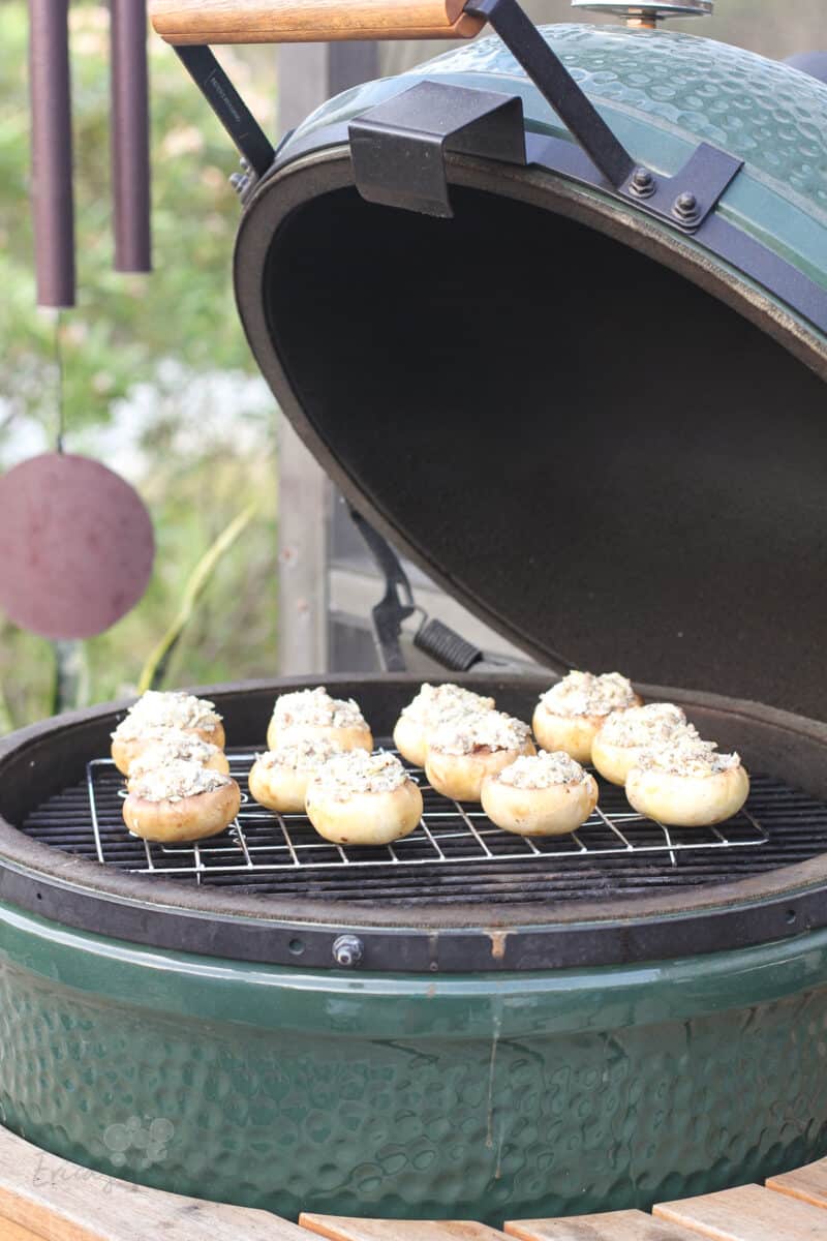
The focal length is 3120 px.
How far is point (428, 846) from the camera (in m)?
1.685
